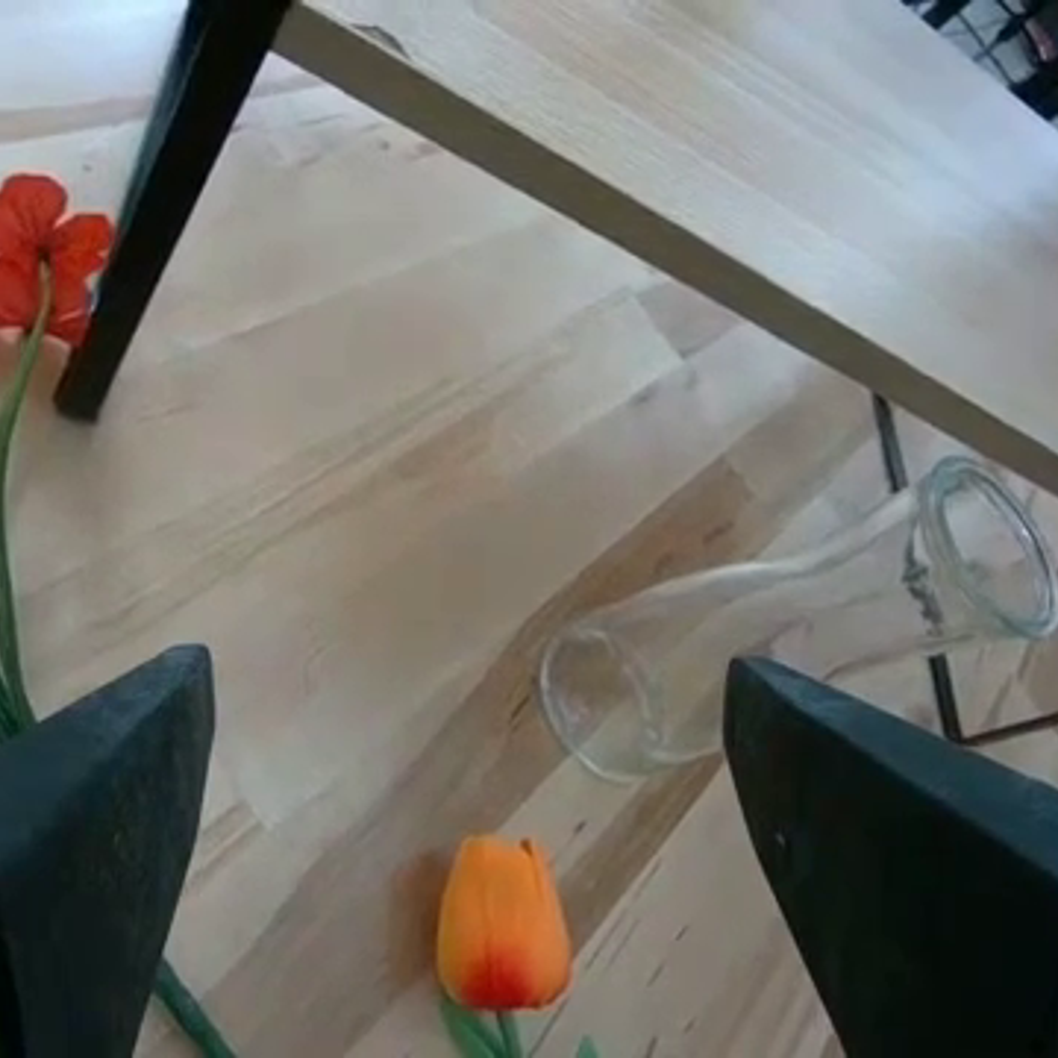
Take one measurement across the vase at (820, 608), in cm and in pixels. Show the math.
Actual span: about 15.4 cm
Endpoints: (541, 708), (1037, 532)
Apparent span = sqrt((1037 - 541)^2 + (708 - 532)^2) = 526 px
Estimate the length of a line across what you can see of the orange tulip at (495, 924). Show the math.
Actual span: about 3.3 cm
Endpoints: (439, 924), (562, 924)
Apparent span = 562 - 439 = 123 px
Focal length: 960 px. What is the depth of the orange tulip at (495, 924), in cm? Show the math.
Distance = focal length * actual span / apparent span = 960 * 3.3 / 123 = 25.8 cm
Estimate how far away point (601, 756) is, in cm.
32.6
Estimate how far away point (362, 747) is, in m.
0.284
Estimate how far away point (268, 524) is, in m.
0.299
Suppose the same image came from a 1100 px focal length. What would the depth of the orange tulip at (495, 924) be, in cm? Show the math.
Distance = focal length * actual span / apparent span = 1100 * 3.3 / 123 = 29.5 cm
